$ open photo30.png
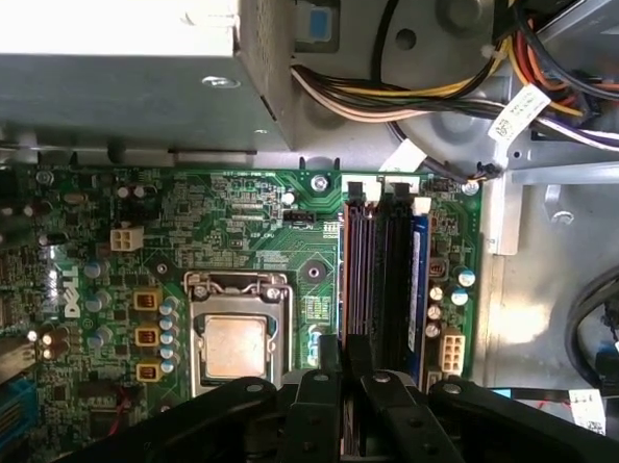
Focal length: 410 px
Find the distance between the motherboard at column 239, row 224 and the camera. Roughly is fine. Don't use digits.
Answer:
Twenty centimetres
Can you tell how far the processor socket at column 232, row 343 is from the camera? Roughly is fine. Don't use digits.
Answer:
Twenty centimetres
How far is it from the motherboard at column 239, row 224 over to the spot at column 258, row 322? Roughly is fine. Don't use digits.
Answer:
Five centimetres
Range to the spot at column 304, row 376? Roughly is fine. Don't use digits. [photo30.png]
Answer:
Twelve centimetres
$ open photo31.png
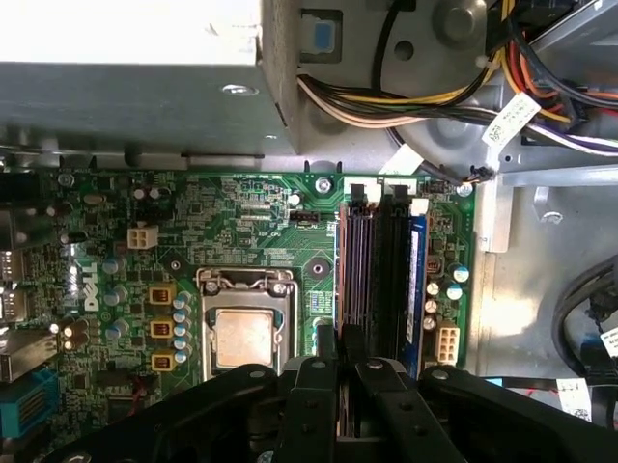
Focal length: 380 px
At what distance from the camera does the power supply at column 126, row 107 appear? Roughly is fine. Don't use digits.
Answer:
Eight centimetres
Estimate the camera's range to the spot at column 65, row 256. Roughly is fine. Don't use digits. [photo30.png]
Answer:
Twenty centimetres
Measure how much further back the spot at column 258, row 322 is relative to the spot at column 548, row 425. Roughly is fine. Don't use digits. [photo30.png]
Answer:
Eleven centimetres
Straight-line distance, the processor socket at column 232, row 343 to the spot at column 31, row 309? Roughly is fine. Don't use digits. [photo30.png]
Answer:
Ten centimetres
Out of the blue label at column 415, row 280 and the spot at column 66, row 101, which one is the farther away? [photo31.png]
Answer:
The blue label at column 415, row 280
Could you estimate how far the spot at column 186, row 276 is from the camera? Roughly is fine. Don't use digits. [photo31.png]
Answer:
Twenty centimetres
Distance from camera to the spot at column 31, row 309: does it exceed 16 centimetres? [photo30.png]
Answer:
Yes
